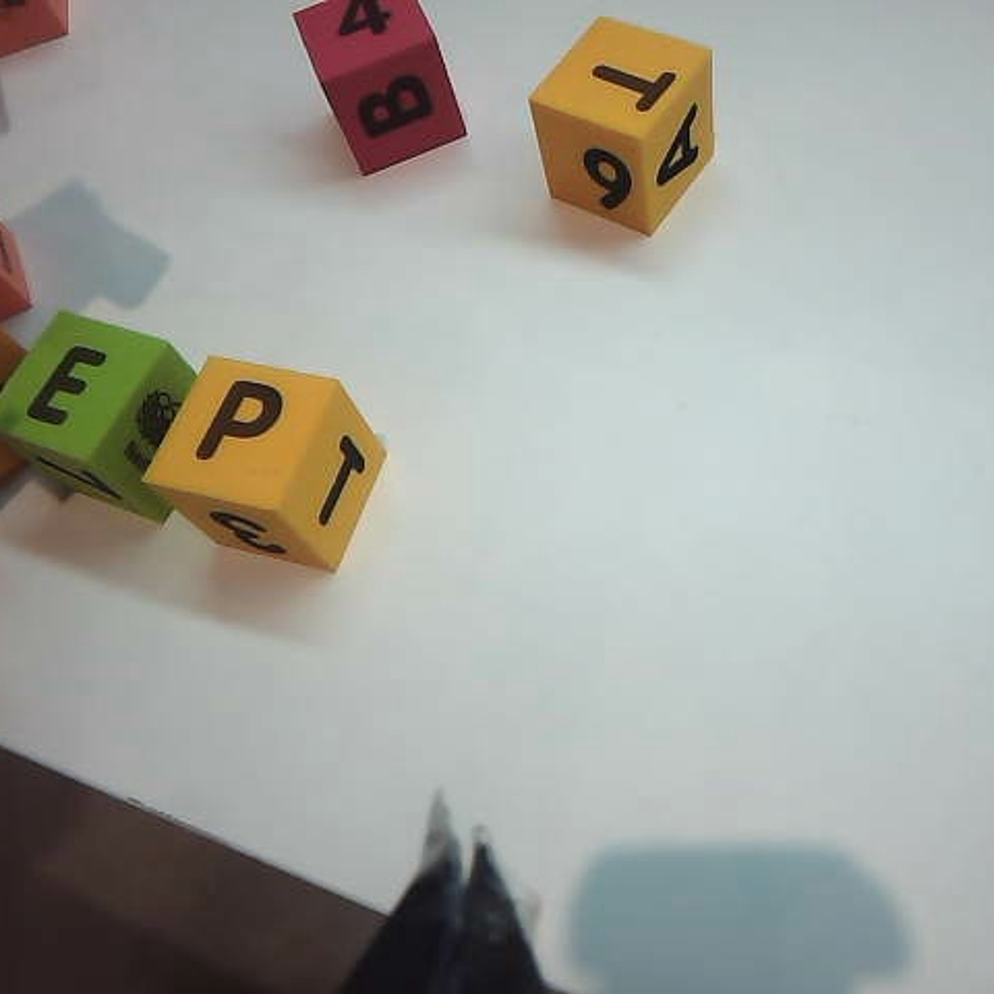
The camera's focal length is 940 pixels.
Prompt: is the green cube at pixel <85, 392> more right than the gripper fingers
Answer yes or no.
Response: No

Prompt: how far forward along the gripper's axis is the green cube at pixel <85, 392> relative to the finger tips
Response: 23.0 cm

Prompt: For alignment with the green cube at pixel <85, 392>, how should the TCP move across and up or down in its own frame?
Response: Left 15.6 cm, down 5.9 cm

